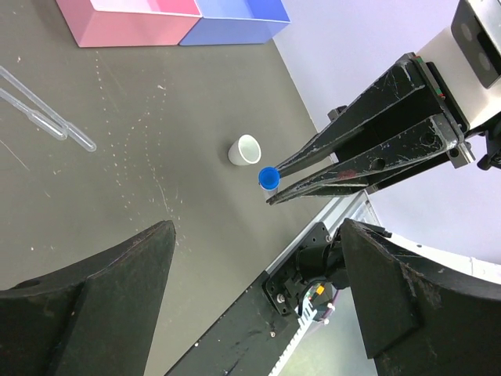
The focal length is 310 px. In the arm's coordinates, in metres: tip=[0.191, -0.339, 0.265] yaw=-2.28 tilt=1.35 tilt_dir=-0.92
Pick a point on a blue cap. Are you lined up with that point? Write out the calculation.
Blue cap: at (268, 175)
Spot straight below the gripper: (99, 273)
Gap right in the image: about 0.021 m
Gap up in the image: about 0.038 m
Image right, in the arm's axes = (cos(yaw), sin(yaw)) = (cos(-2.28), sin(-2.28)) = (-0.651, -0.759)
Image up, in the arm's axes = (-sin(yaw), cos(yaw)) = (0.759, -0.651)
Move = gap right * image right + gap up * image up = 0.021 * (-0.651, -0.759) + 0.038 * (0.759, -0.651) = (0.015, -0.041) m
Target = tip + move = (0.191, -0.339) + (0.015, -0.041) = (0.206, -0.380) m
Distance to move = sqrt(0.015^2 + (-0.041)^2) = 0.044 m
Lined up (within 0.02 m)? 0.044 >= 0.02, so no
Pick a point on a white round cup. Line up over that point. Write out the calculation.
White round cup: at (244, 153)
Spot straight below the gripper: (99, 273)
Gap right in the image: about 0.167 m
Gap up in the image: about 0.191 m
Image right, in the arm's axes = (cos(yaw), sin(yaw)) = (cos(-2.28), sin(-2.28)) = (-0.651, -0.759)
Image up, in the arm's axes = (-sin(yaw), cos(yaw)) = (0.759, -0.651)
Move = gap right * image right + gap up * image up = 0.167 * (-0.651, -0.759) + 0.191 * (0.759, -0.651) = (0.036, -0.251) m
Target = tip + move = (0.191, -0.339) + (0.036, -0.251) = (0.227, -0.590) m
Distance to move = sqrt(0.036^2 + (-0.251)^2) = 0.254 m
Lined up already (within 0.02 m)? 0.254 >= 0.02, so no
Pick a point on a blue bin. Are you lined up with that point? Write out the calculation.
Blue bin: at (228, 21)
Spot straight below the gripper: (99, 273)
Gap right in the image: about 0.092 m
Gap up in the image: about 0.372 m
Image right, in the arm's axes = (cos(yaw), sin(yaw)) = (cos(-2.28), sin(-2.28)) = (-0.651, -0.759)
Image up, in the arm's axes = (-sin(yaw), cos(yaw)) = (0.759, -0.651)
Move = gap right * image right + gap up * image up = 0.092 * (-0.651, -0.759) + 0.372 * (0.759, -0.651) = (0.222, -0.312) m
Target = tip + move = (0.191, -0.339) + (0.222, -0.312) = (0.413, -0.651) m
Distance to move = sqrt(0.222^2 + (-0.312)^2) = 0.383 m
Lined up (within 0.02 m)? 0.383 >= 0.02, so no
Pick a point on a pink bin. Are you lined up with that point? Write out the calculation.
Pink bin: at (98, 23)
Spot straight below the gripper: (99, 273)
Gap right in the image: about -0.069 m
Gap up in the image: about 0.253 m
Image right, in the arm's axes = (cos(yaw), sin(yaw)) = (cos(-2.28), sin(-2.28)) = (-0.651, -0.759)
Image up, in the arm's axes = (-sin(yaw), cos(yaw)) = (0.759, -0.651)
Move = gap right * image right + gap up * image up = -0.069 * (-0.651, -0.759) + 0.253 * (0.759, -0.651) = (0.237, -0.112) m
Target = tip + move = (0.191, -0.339) + (0.237, -0.112) = (0.428, -0.451) m
Distance to move = sqrt(0.237^2 + (-0.112)^2) = 0.262 m
Lined up (within 0.02 m)? 0.262 >= 0.02, so no
